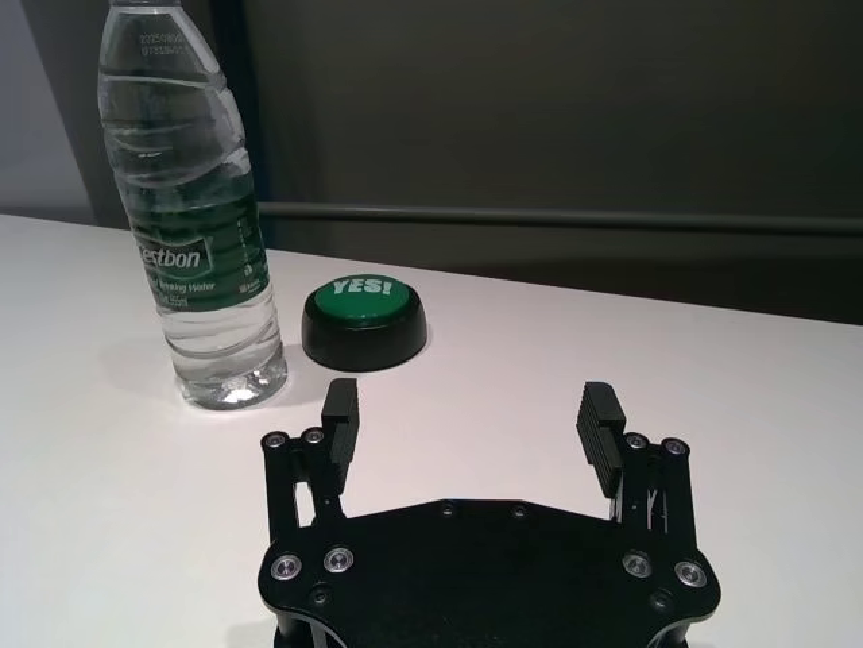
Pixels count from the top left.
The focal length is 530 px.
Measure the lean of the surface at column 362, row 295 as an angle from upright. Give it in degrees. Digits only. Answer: 80
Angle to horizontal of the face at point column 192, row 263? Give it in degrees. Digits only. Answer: 90
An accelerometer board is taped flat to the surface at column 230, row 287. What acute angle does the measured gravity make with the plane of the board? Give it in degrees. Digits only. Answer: 1
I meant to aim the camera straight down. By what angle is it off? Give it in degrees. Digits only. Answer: 60
